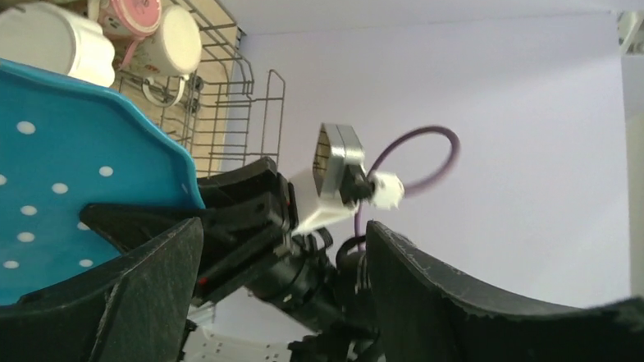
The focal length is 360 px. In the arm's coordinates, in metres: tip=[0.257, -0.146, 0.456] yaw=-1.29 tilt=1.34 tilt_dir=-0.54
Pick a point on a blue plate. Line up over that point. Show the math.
Blue plate: at (57, 148)
Going straight down, the gripper lands at: (4, 197)
Offset right in the image ≈ 0.007 m
Offset up in the image ≈ 0.028 m
Image right, in the arm's axes = (cos(yaw), sin(yaw)) = (cos(-1.29), sin(-1.29)) = (0.277, -0.961)
Image up, in the arm's axes = (-sin(yaw), cos(yaw)) = (0.961, 0.277)
Move = offset right × image right + offset up × image up = 0.007 × (0.277, -0.961) + 0.028 × (0.961, 0.277) = (0.029, 0.001) m
New position = tip + move = (0.257, -0.146) + (0.029, 0.001) = (0.286, -0.145) m
Distance to move = √(0.029² + 0.001²) = 0.029 m
Lined up before moving (within 0.02 m)? 0.029 ≥ 0.02, so no
